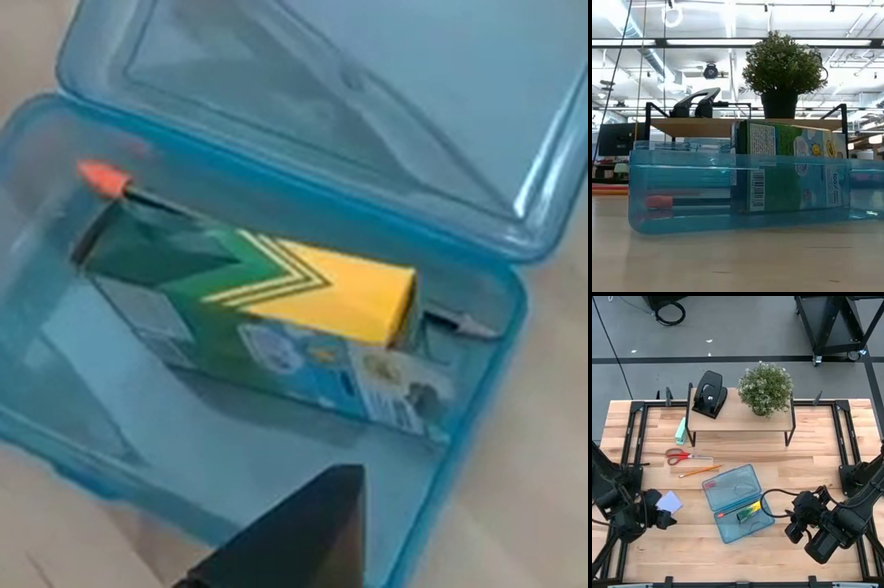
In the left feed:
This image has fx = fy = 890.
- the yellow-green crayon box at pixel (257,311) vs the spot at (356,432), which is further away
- the spot at (356,432)
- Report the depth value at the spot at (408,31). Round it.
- 37 cm
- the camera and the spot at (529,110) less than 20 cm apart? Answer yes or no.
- no
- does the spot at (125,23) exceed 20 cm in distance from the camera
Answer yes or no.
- yes
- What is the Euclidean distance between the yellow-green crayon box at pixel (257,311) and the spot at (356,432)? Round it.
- 8 cm
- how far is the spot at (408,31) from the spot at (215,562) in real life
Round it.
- 33 cm
